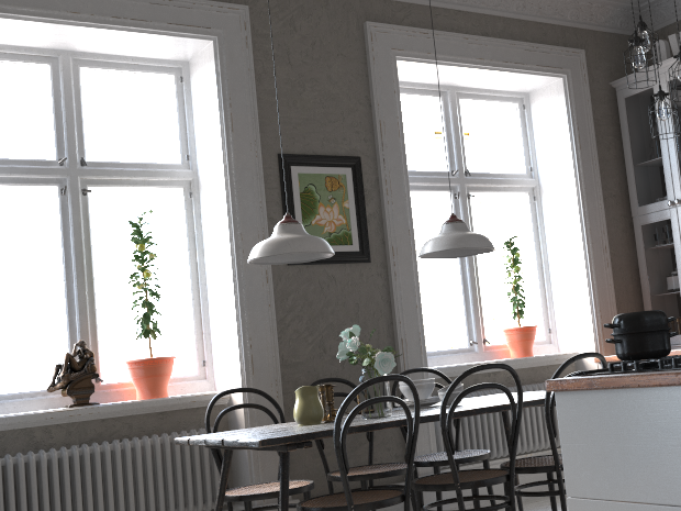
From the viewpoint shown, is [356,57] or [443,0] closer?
[356,57]

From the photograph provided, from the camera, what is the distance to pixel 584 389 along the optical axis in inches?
111

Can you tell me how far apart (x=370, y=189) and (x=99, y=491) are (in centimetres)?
218

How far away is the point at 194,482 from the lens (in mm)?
5063

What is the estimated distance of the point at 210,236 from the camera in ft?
17.8

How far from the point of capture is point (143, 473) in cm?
498

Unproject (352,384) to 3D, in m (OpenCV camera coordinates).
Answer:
(0.06, 0.69, 5.21)

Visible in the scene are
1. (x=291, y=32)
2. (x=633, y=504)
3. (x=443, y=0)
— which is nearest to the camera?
(x=633, y=504)

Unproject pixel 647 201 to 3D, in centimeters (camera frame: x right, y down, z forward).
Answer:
(209, -37, 647)

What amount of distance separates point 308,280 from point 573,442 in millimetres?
2677

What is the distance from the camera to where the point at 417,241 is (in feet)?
34.6

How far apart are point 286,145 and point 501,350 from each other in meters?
2.09

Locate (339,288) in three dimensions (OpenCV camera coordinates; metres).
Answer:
(0.00, 0.18, 5.46)

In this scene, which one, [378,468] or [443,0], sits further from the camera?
[443,0]

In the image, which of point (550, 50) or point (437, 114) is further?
point (437, 114)

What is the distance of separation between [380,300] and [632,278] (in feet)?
6.74

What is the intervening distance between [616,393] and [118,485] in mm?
2916

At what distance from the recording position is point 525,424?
613 centimetres

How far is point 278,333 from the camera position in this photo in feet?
17.2

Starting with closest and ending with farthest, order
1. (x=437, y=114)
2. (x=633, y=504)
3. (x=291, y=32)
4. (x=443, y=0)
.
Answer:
(x=633, y=504), (x=291, y=32), (x=443, y=0), (x=437, y=114)

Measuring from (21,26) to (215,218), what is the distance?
4.37 ft

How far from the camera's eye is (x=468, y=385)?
6.05 meters

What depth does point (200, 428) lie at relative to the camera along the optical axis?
518 cm
